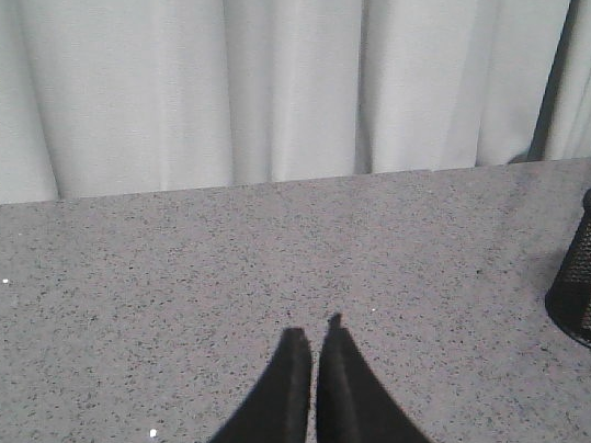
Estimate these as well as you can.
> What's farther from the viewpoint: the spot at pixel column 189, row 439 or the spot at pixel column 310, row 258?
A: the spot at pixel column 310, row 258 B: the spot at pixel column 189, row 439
A
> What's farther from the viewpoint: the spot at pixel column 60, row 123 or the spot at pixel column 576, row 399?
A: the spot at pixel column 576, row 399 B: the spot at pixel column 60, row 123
B
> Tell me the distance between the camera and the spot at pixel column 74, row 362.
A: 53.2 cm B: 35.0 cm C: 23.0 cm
B
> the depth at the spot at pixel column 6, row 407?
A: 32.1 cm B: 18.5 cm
A
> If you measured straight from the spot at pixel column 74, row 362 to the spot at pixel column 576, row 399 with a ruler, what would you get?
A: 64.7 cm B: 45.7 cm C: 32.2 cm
C
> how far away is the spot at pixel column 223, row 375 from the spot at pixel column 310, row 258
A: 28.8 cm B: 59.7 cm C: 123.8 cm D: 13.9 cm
D
